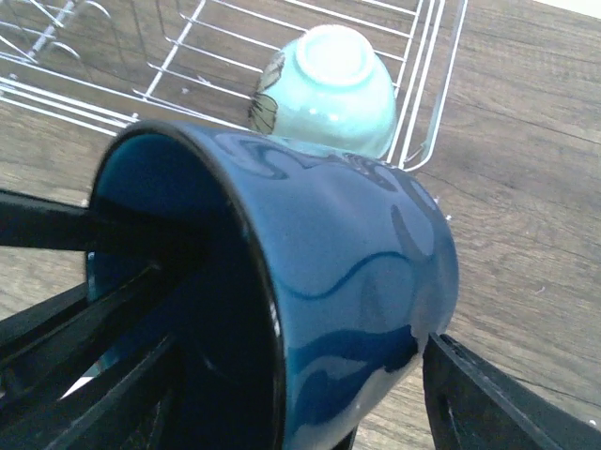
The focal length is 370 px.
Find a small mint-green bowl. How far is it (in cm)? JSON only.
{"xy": [324, 93], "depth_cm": 23.8}
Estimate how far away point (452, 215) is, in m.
0.306
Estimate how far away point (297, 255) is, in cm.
6.5
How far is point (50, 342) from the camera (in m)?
0.093
